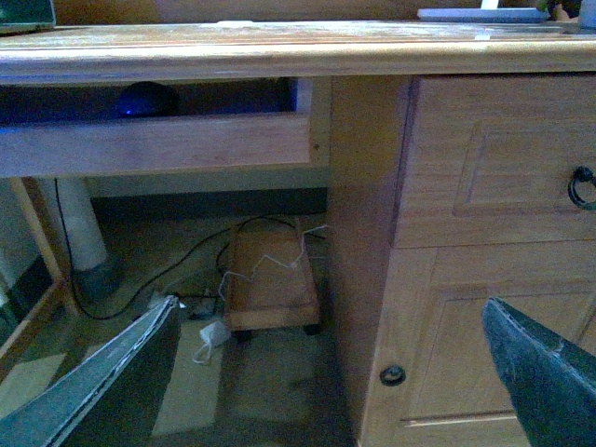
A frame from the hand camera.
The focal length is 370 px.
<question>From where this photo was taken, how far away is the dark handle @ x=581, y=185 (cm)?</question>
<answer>41.5 centimeters</answer>
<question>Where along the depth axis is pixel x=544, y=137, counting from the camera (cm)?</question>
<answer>38.2 centimeters</answer>
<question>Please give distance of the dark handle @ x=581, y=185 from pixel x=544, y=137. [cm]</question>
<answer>8.6 centimeters</answer>
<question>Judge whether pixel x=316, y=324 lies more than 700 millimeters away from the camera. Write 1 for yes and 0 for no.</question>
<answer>1</answer>
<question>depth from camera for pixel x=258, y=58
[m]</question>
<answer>0.316 meters</answer>
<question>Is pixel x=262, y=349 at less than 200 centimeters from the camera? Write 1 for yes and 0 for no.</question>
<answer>1</answer>
